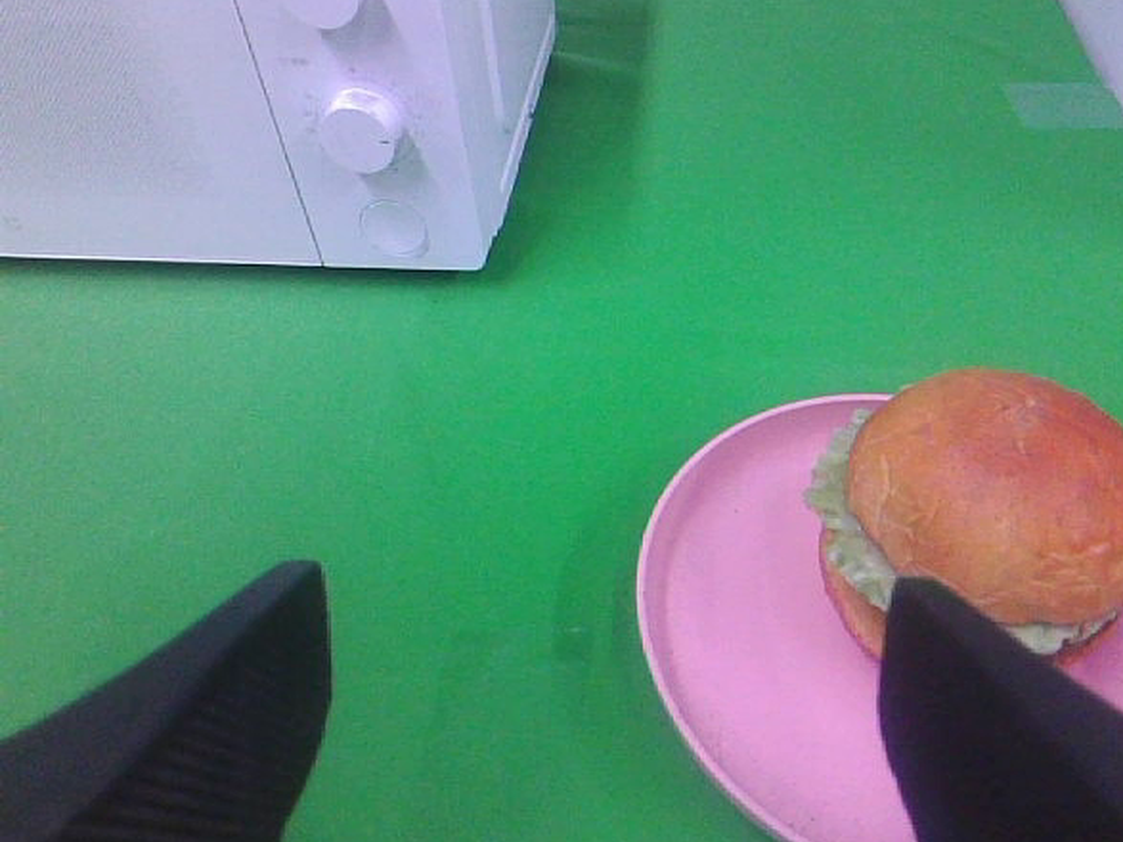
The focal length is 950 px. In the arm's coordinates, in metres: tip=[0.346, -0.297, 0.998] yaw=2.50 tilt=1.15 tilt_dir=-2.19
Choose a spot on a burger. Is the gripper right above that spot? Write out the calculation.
Burger: pixel (993, 492)
Spot straight below the gripper: below the image
Gap right in the image: about 0.117 m
Gap up in the image: about 0.126 m
Image right, in the arm's axes = (cos(yaw), sin(yaw)) = (cos(2.50), sin(2.50)) = (-0.801, 0.598)
Image up, in the arm's axes = (-sin(yaw), cos(yaw)) = (-0.598, -0.801)
Move = gap right * image right + gap up * image up = 0.117 * (-0.801, 0.598) + 0.126 * (-0.598, -0.801) = (-0.169, -0.031) m
New position = tip + move = (0.346, -0.297) + (-0.169, -0.031) = (0.177, -0.328) m
Distance to move = sqrt((-0.169)^2 + (-0.031)^2) = 0.172 m
Lined up (within 0.02 m)? 0.172 >= 0.02, so no
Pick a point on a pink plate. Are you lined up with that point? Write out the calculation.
Pink plate: pixel (748, 634)
Spot straight below the gripper: below the image
Gap right in the image: about 0.049 m
Gap up in the image: about 0.137 m
Image right, in the arm's axes = (cos(yaw), sin(yaw)) = (cos(2.50), sin(2.50)) = (-0.801, 0.598)
Image up, in the arm's axes = (-sin(yaw), cos(yaw)) = (-0.598, -0.801)
Move = gap right * image right + gap up * image up = 0.049 * (-0.801, 0.598) + 0.137 * (-0.598, -0.801) = (-0.121, -0.080) m
New position = tip + move = (0.346, -0.297) + (-0.121, -0.080) = (0.225, -0.377) m
Distance to move = sqrt((-0.121)^2 + (-0.080)^2) = 0.145 m
Lined up (within 0.02 m)? 0.145 >= 0.02, so no
